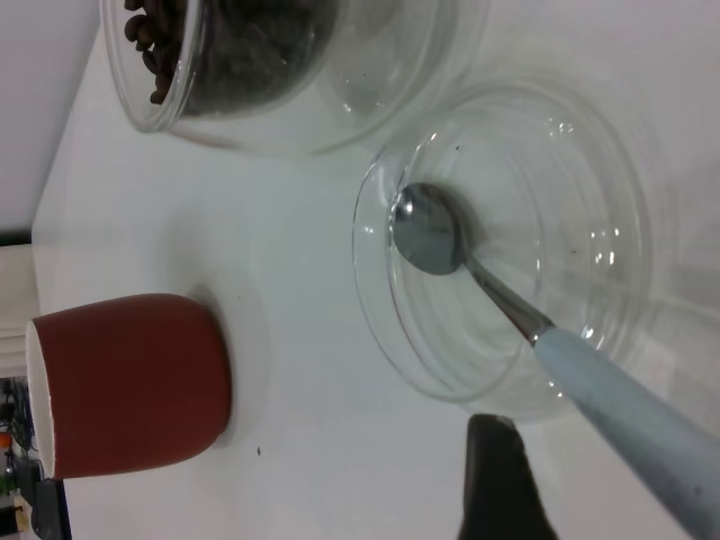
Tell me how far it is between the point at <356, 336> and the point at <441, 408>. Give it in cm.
5.1cm

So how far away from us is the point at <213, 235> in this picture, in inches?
14.6in

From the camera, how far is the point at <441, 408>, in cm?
21.7cm

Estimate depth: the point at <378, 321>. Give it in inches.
9.6in

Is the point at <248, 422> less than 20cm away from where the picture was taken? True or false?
false

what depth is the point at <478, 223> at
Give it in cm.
19.5cm

